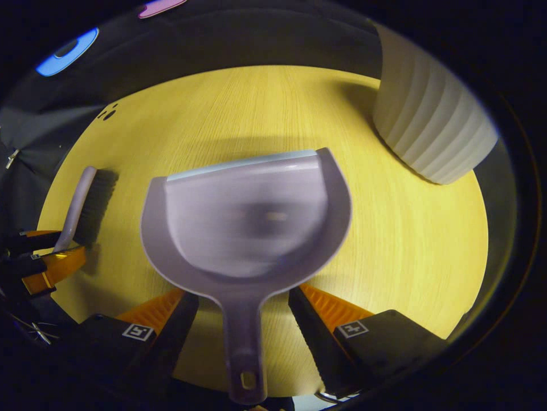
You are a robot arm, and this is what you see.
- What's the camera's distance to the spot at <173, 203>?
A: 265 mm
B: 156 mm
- B
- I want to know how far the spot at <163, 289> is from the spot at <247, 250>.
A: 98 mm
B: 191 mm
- A
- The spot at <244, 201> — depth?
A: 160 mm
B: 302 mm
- A
